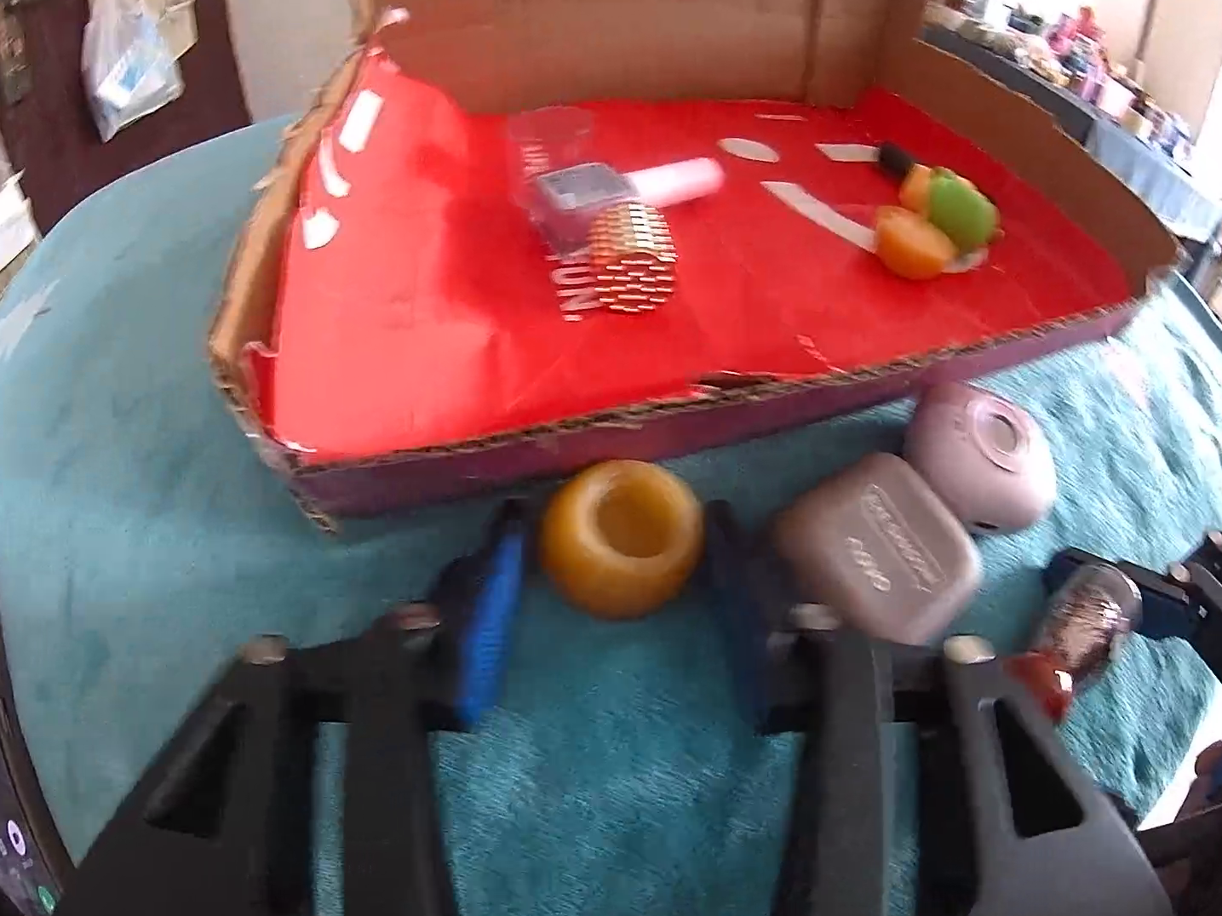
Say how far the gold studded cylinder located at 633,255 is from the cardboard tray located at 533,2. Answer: The segment joining the gold studded cylinder located at 633,255 and the cardboard tray located at 533,2 has a length of 8.0 in.
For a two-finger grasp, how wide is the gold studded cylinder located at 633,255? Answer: The physical width of the gold studded cylinder located at 633,255 comes out to 1.0 in.
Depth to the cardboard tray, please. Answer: By my estimate, the cardboard tray is 9.4 in from the camera.
